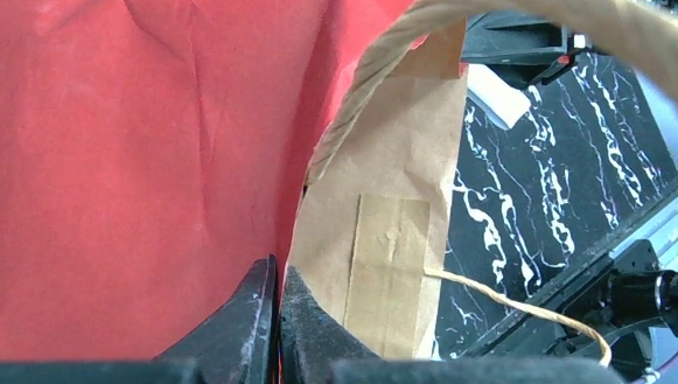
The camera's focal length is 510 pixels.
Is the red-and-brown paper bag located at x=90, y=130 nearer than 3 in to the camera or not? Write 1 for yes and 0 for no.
0
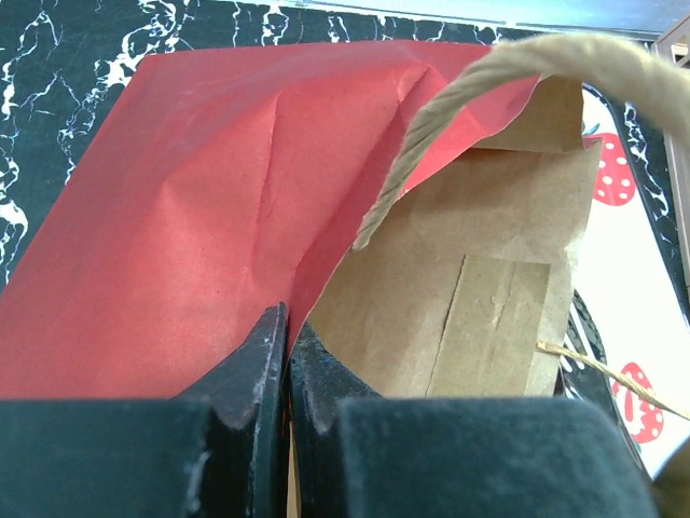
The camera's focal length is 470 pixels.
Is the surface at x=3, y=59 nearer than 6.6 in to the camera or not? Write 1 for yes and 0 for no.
0
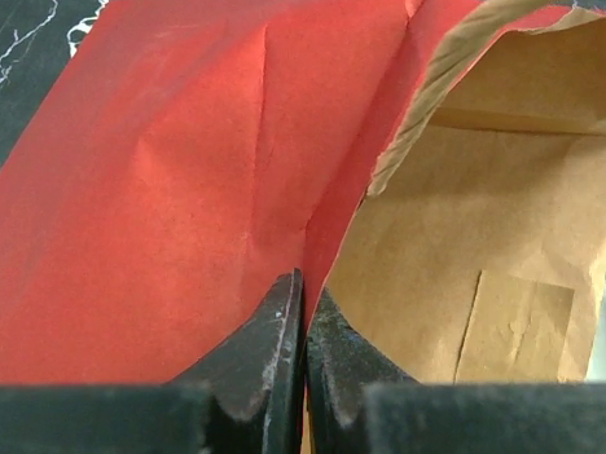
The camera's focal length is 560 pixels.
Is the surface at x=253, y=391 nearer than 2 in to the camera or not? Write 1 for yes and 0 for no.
0
